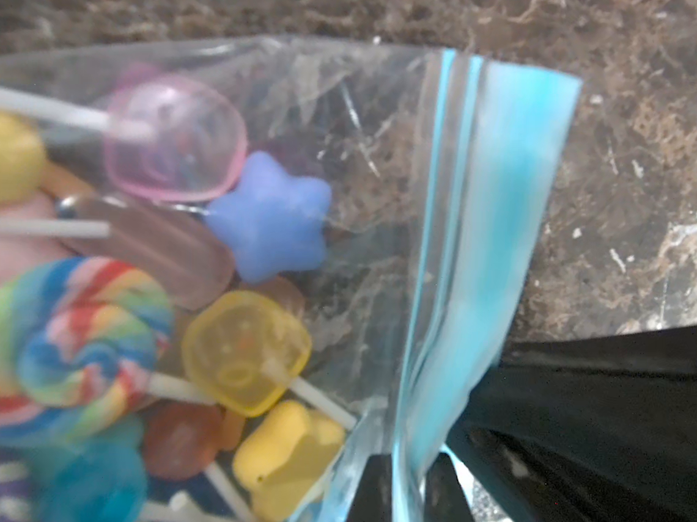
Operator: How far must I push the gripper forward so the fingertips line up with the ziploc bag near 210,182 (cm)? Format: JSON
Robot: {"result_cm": 1.1}
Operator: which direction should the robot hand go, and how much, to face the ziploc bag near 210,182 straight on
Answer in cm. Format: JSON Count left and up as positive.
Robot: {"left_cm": 3.6, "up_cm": 6.3}
